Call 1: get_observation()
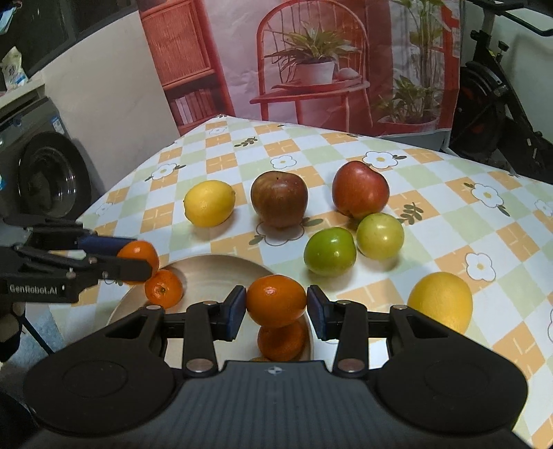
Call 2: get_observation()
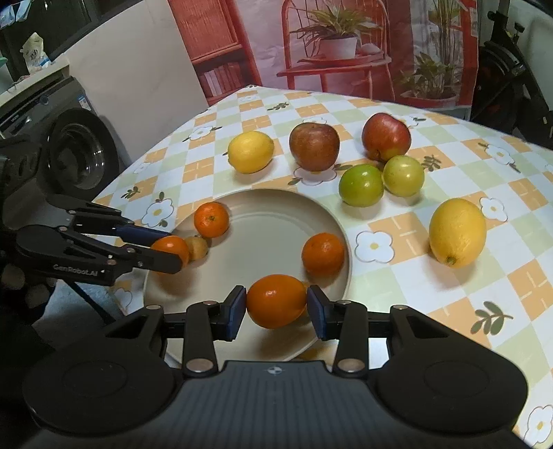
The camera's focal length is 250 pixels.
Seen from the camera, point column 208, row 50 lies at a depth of 0.716 m.
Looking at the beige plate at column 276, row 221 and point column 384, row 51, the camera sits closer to the beige plate at column 276, row 221.
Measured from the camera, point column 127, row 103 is 1.059 m away.
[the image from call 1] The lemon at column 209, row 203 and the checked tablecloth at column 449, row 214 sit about 0.294 m from each other.
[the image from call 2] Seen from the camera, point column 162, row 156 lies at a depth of 0.479 m.
